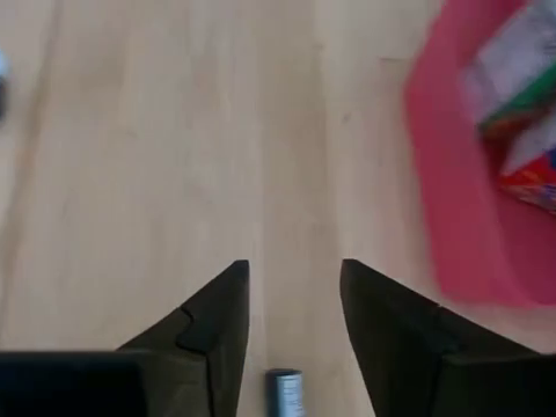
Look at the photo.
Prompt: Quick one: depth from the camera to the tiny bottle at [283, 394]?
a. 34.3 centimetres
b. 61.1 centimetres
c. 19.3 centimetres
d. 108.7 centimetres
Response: c

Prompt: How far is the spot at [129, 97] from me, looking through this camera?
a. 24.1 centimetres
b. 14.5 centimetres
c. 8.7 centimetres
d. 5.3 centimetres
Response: a

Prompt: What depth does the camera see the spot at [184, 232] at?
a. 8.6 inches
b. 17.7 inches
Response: a

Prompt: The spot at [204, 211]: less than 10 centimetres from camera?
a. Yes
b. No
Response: b

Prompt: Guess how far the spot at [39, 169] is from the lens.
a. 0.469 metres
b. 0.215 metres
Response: b

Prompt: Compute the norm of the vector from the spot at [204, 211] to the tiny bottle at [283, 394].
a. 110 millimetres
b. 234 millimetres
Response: a

